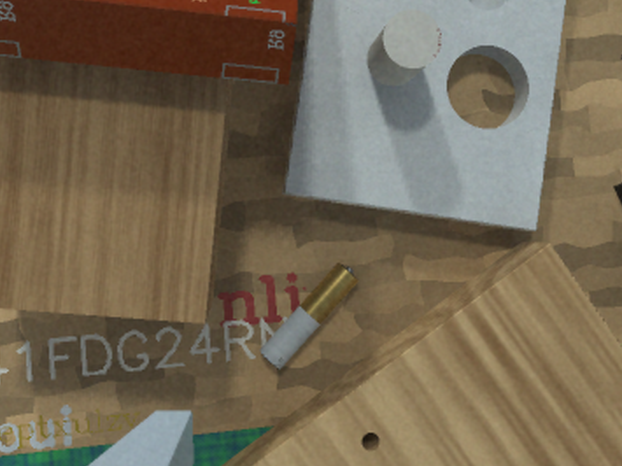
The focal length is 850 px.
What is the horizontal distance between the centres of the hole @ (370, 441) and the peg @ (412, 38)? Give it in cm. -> 14
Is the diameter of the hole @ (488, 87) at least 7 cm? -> no
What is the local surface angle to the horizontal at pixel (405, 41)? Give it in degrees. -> 0
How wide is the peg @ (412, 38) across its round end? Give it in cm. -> 2
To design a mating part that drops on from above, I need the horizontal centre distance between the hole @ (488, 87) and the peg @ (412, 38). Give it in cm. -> 4
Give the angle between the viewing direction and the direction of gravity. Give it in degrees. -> 5
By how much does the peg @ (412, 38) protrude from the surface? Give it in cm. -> 4
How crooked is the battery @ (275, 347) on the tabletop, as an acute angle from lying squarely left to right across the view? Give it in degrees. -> 48
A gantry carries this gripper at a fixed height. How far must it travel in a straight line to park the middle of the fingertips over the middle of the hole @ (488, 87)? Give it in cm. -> 11
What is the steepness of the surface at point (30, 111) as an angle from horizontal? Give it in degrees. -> 0
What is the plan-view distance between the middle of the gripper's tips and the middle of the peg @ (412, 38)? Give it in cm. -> 10
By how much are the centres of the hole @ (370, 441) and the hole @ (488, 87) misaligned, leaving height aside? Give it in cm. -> 13
